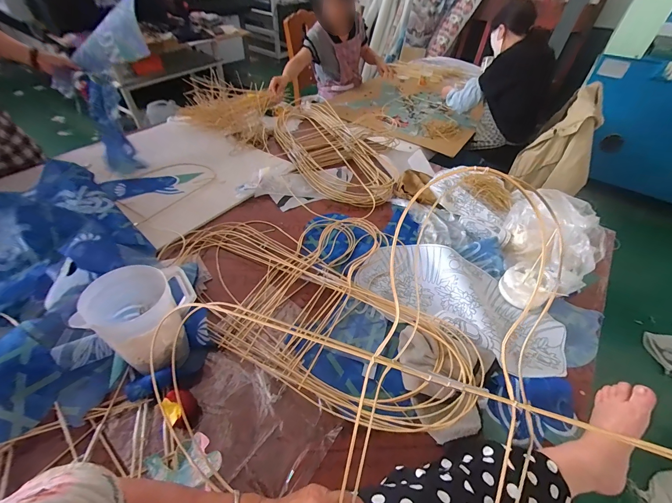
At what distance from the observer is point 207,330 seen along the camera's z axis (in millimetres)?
651

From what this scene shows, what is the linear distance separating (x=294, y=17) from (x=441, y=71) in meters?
1.04

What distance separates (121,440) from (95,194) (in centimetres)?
78.2

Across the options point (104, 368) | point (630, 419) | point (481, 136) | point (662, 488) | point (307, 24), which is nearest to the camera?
point (630, 419)

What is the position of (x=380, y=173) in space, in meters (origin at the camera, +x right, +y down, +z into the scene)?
(0.163, -0.286, 1.080)

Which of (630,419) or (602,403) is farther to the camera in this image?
(602,403)

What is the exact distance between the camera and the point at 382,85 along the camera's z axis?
76.75 inches

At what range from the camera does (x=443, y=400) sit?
562mm

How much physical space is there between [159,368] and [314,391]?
308 mm

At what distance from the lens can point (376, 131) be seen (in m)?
1.33

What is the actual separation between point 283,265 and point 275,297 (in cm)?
12.2

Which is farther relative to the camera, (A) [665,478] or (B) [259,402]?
(A) [665,478]

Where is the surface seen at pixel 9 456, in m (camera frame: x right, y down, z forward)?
(-0.571, 0.359, 0.516)

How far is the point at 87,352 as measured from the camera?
593mm

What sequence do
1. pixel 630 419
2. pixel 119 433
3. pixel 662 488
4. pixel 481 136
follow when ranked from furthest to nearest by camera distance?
pixel 481 136 > pixel 662 488 > pixel 119 433 > pixel 630 419

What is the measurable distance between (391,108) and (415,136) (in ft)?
1.14

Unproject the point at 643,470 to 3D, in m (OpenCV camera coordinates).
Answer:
(1.115, 0.797, 1.069)

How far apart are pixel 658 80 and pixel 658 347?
1.55 m

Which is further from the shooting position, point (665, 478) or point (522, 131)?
point (522, 131)

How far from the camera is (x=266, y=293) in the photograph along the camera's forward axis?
75.9 centimetres

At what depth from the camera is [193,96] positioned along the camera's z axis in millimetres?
1352

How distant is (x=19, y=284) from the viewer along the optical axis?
72.7 cm

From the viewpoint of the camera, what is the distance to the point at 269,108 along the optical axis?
4.792ft
